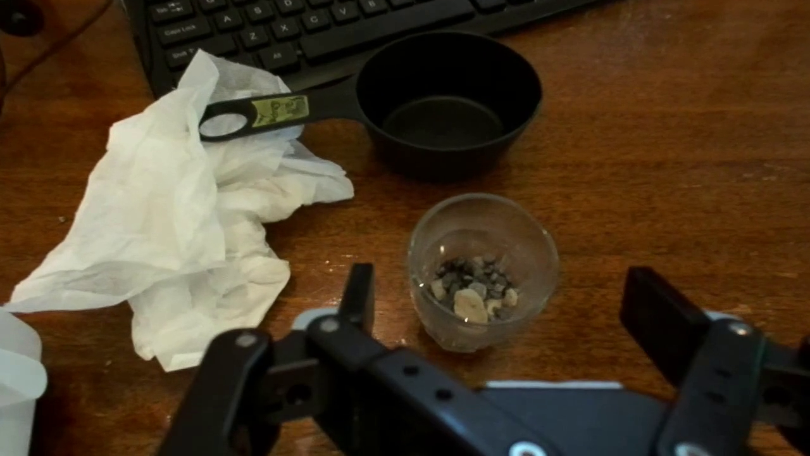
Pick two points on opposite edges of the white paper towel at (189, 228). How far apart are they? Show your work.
Real size ≈ 9.1 cm
Opposite edges: (99, 162), (278, 294)
Size in the image = √((278 - 99)² + (294 - 162)²) = 222 px
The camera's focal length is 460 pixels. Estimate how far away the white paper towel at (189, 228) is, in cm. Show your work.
Depth = focal length × real size / size in the image = 460 × 9.1 / 222 = 18.9 cm
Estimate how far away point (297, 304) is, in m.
0.21
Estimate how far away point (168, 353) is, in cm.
17.5
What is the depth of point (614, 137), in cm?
26.6
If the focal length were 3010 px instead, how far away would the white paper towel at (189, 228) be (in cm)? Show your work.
Depth = focal length × real size / size in the image = 3010 × 9.1 / 222 = 123.4 cm
